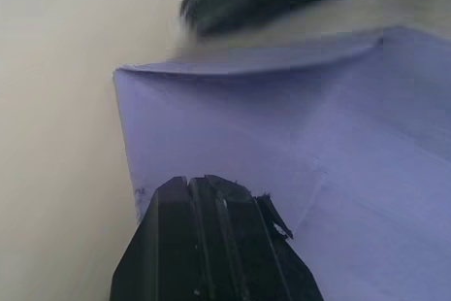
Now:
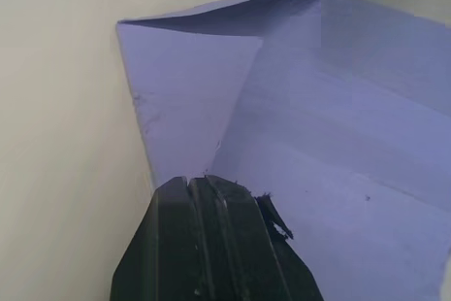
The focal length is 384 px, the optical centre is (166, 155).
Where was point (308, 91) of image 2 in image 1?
[317, 103]
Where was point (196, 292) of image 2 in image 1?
on the gripper
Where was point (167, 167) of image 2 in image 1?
hidden
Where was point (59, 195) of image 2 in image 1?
[30, 237]
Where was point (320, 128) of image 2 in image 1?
[335, 146]
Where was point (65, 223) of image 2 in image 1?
[36, 272]
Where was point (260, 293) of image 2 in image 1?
on the gripper
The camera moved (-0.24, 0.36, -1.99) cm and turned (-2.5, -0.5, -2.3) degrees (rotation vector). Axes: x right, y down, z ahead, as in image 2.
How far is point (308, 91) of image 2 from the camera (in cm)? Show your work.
Match in image 1: (317, 103)
Lens distortion: small
Corrected for the turn = (317, 103) rotated by (2.5, 0.5, 2.3) degrees = (324, 92)
Shift in x = 324 - 308 = 16 px
Pixels from centre = 324 - 166 = 158 px
Depth = (focal length × move right - pixels from centre × move ahead) / shift = (384 × (-0.24) - 158 × (-1.99)) / 16 = (-92.16 - (-314.42)) / 16 = 222.26 / 16 = 13.9 cm
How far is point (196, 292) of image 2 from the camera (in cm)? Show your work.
Match in image 1: it moves with the camera, so can't triangulate
Depth ≈ 5.7 cm
